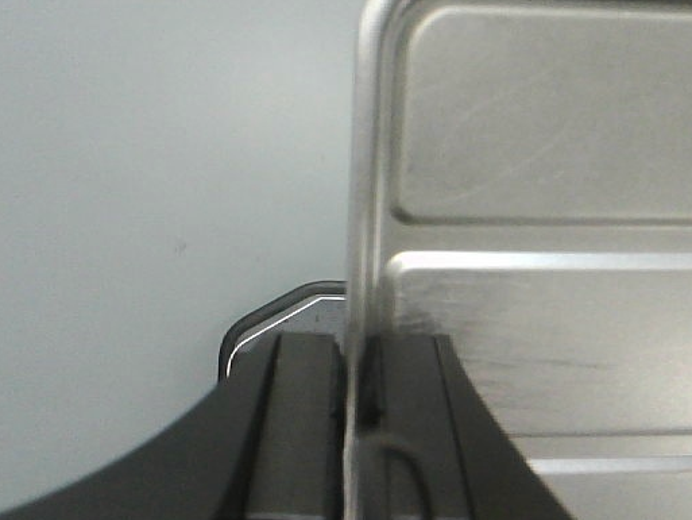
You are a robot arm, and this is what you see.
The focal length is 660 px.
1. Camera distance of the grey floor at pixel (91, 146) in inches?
About 36.6 inches
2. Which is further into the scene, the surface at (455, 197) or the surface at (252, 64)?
The surface at (252, 64)
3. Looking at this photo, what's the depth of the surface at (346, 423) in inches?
About 4.2 inches
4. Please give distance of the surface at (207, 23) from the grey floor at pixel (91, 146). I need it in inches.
About 9.3 inches
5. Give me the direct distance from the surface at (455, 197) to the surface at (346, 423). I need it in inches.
About 1.7 inches
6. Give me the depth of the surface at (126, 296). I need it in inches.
About 37.3 inches
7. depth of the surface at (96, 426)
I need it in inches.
About 37.2 inches
